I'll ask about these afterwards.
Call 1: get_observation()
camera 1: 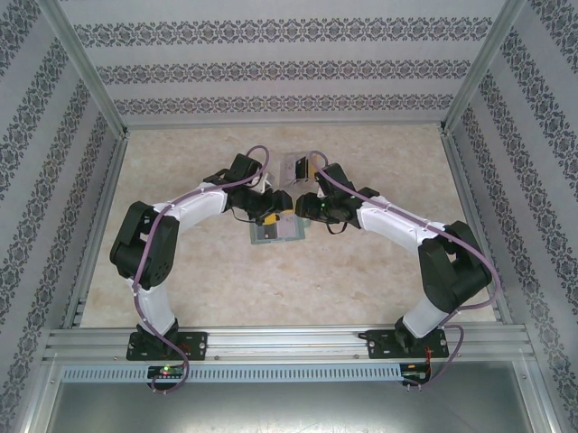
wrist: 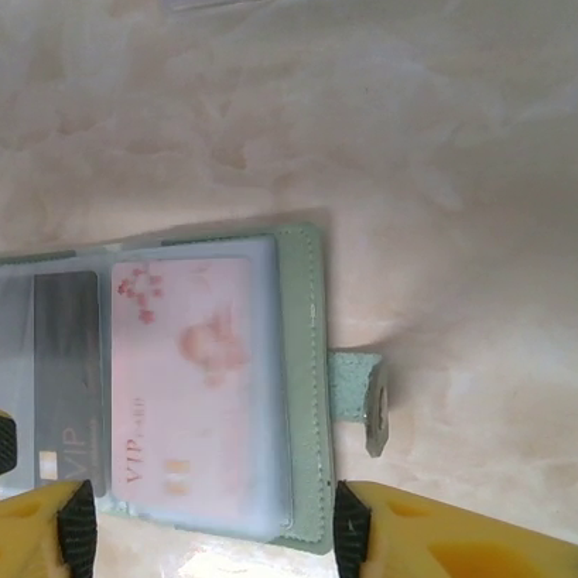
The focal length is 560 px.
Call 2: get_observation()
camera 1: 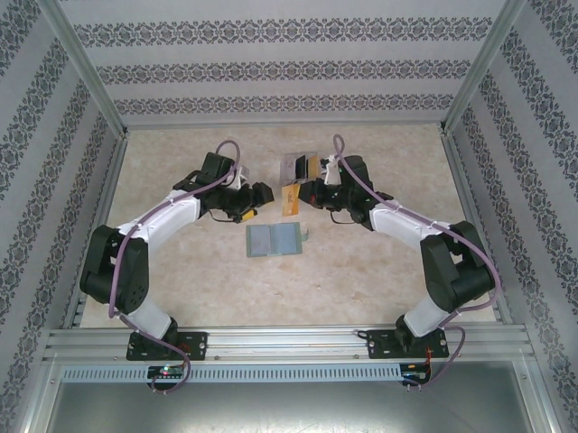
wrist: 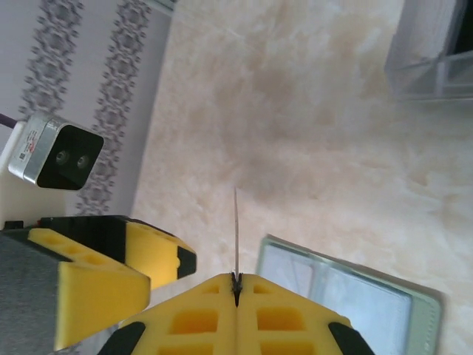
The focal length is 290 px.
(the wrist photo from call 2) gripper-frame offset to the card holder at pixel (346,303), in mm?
To get to the card holder at pixel (346,303): 80 mm to the right, 99 mm down and 81 mm forward.
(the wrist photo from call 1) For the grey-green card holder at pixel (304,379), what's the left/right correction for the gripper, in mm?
Roughly 30 mm to the right.
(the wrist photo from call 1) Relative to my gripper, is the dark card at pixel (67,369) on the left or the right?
I'd say left.
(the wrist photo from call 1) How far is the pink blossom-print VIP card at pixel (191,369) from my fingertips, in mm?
That's about 102 mm.
